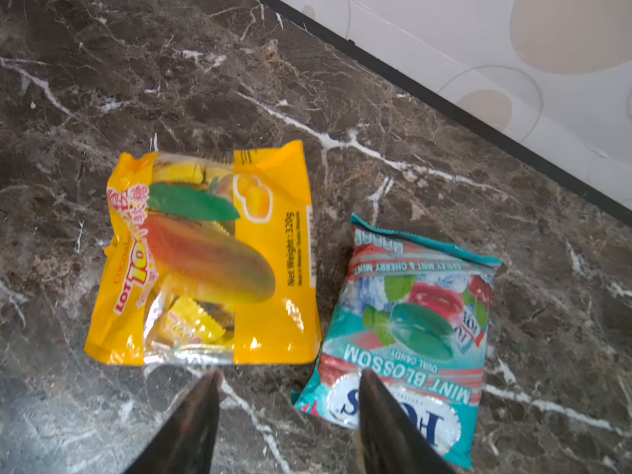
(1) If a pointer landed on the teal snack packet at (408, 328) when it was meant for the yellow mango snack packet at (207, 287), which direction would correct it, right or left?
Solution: Left.
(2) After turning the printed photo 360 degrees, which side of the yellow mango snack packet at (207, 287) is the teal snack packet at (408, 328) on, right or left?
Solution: Right.
